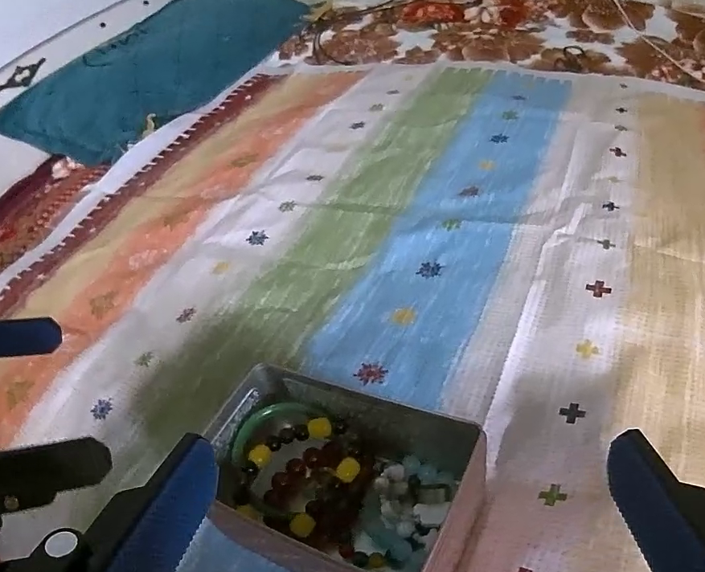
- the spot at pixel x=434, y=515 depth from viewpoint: 24.9 centimeters
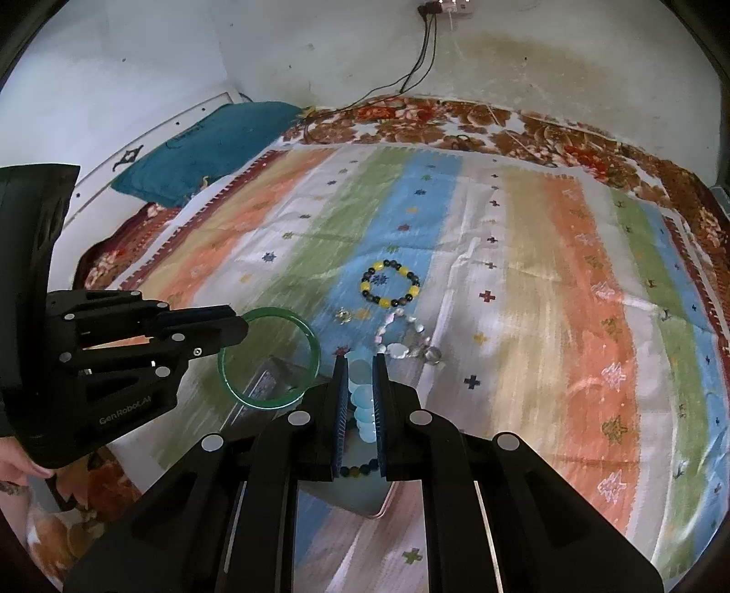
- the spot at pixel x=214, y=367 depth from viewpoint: 29.9 centimeters
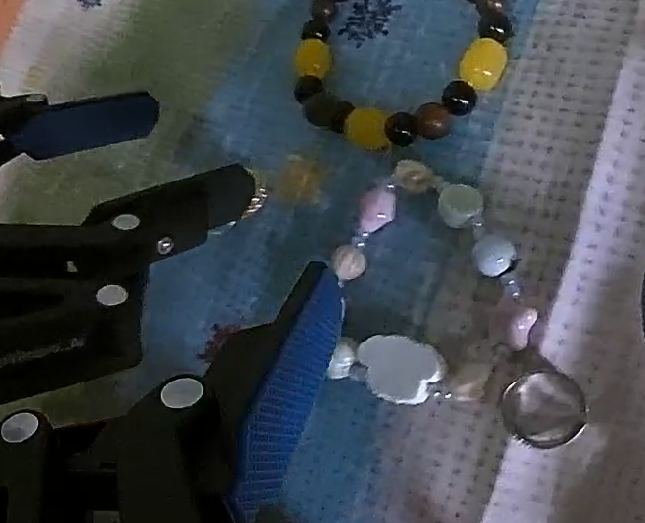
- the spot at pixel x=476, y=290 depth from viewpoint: 14.7 centimeters
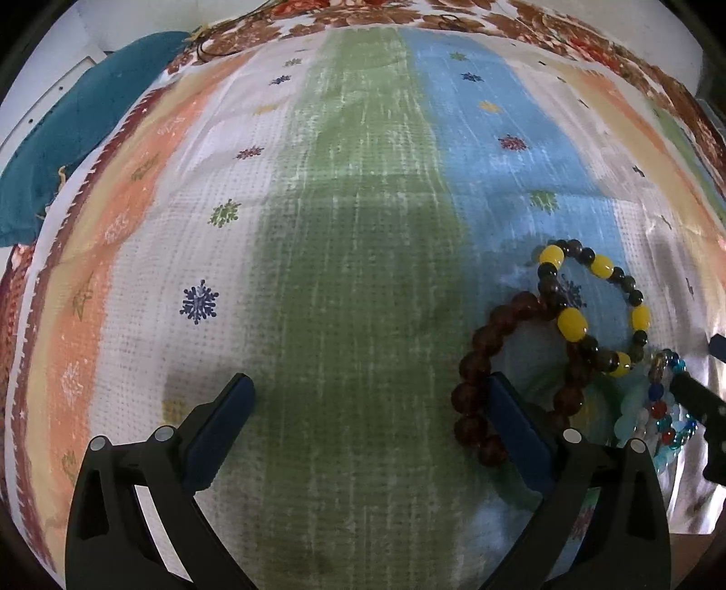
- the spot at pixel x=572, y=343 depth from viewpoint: 9.7 centimeters
